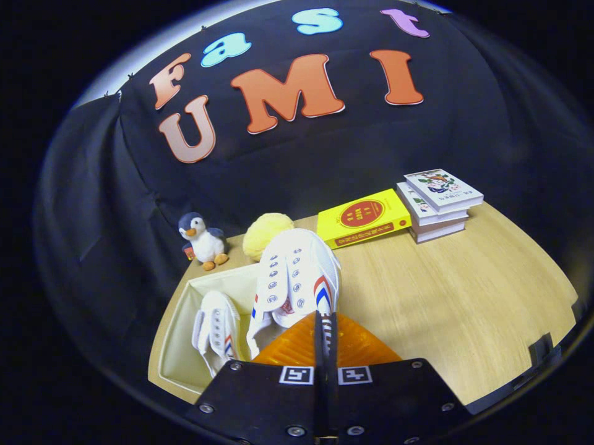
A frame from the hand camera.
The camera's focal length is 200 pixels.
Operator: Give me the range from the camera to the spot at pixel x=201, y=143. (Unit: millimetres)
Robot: 705 mm
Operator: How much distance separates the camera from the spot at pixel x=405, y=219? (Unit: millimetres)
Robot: 454 mm
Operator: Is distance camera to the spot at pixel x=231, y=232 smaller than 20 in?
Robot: no
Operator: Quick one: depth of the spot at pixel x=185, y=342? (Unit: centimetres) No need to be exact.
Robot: 25 cm
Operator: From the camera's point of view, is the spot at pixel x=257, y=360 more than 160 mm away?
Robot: no
